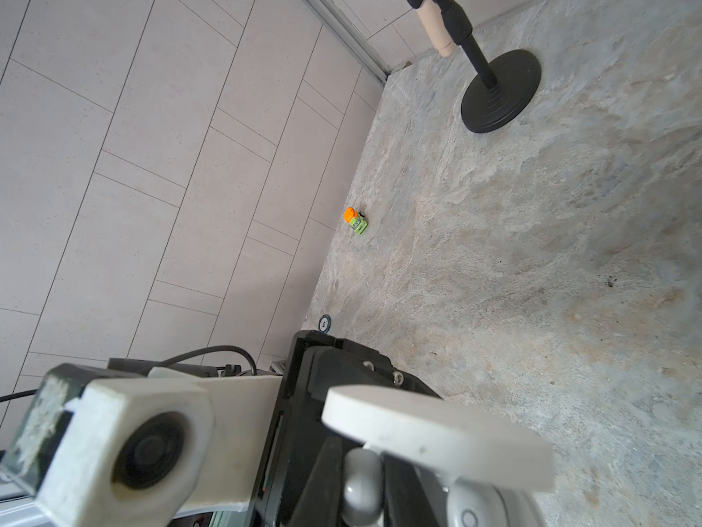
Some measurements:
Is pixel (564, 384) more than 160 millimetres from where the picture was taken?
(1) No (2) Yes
2
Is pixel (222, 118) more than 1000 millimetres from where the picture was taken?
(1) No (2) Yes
1
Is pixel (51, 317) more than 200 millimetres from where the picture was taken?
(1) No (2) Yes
2
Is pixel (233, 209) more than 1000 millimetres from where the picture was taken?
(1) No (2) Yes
1
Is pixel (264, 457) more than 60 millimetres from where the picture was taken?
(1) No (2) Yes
2
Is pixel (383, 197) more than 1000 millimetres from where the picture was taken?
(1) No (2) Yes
1
